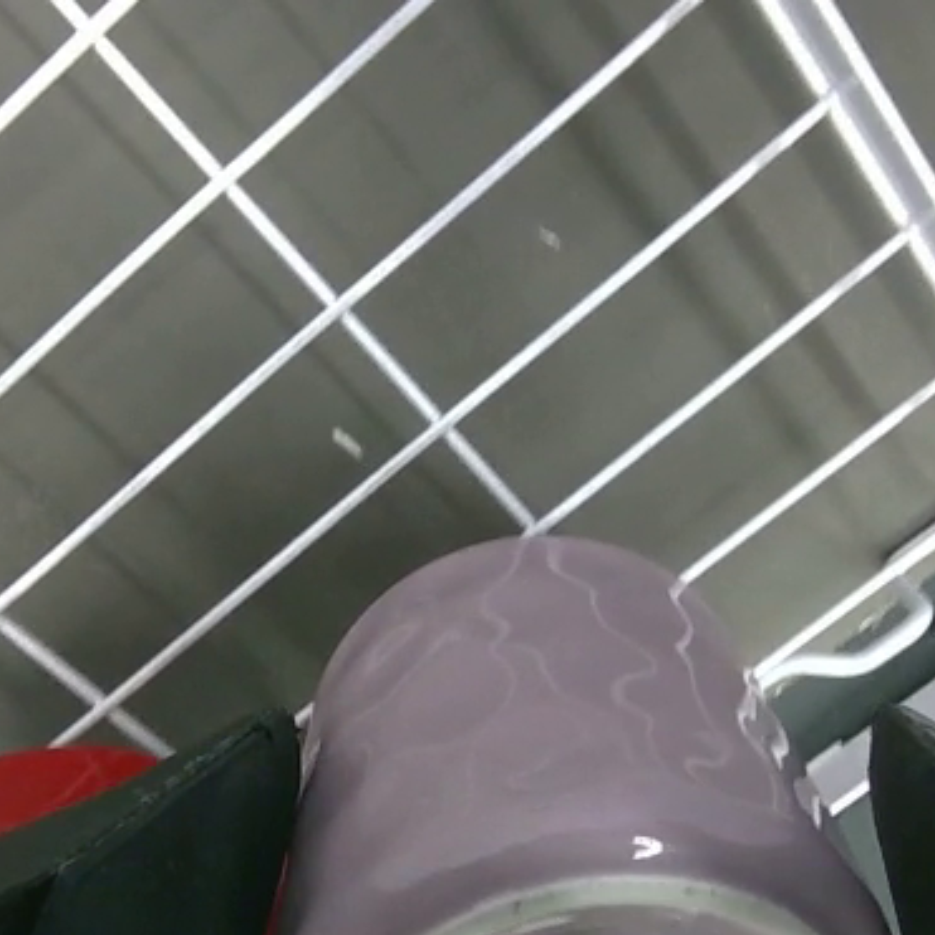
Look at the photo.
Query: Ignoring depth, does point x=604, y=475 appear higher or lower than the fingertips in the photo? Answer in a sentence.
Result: In the photo, point x=604, y=475 appears higher than the fingertips.
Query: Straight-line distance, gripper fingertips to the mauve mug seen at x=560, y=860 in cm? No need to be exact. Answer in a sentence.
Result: That's about 4 cm.
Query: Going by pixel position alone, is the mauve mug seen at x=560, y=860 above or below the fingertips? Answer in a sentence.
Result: The mauve mug seen at x=560, y=860 appears below the fingertips in the frame.
